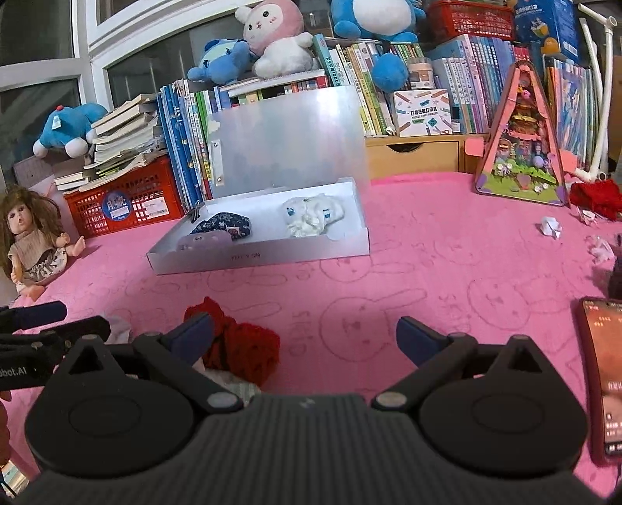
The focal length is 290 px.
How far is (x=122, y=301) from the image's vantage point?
328 millimetres

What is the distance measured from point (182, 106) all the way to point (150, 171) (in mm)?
161

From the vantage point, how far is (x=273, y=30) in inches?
20.27

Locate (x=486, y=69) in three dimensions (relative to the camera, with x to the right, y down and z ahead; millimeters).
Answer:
(394, -395, 458)

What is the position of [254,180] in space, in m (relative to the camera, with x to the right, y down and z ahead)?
(-0.108, -0.134, 0.561)

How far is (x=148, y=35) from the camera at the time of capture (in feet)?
1.954

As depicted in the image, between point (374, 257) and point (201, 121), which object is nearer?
point (374, 257)

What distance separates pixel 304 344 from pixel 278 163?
407 millimetres

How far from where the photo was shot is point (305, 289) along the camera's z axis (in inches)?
11.75

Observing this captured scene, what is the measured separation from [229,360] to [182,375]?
0.132m

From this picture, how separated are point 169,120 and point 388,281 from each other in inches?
21.59

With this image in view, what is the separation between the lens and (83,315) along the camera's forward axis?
0.307m

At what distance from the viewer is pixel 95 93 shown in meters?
0.675

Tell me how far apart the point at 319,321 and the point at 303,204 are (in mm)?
196

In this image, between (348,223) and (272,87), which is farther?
(272,87)

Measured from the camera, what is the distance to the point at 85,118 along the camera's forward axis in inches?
21.05

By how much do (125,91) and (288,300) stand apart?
989 mm

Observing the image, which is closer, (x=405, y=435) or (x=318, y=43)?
(x=405, y=435)

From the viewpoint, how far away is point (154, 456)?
0.117 ft

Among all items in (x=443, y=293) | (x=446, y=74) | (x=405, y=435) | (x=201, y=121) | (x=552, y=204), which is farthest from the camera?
(x=201, y=121)

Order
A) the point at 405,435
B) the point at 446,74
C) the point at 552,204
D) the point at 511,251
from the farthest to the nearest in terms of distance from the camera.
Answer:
the point at 446,74 → the point at 552,204 → the point at 511,251 → the point at 405,435

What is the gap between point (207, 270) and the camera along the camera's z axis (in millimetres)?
361

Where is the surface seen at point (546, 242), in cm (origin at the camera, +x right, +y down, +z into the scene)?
(31.0, -0.7, 28.2)
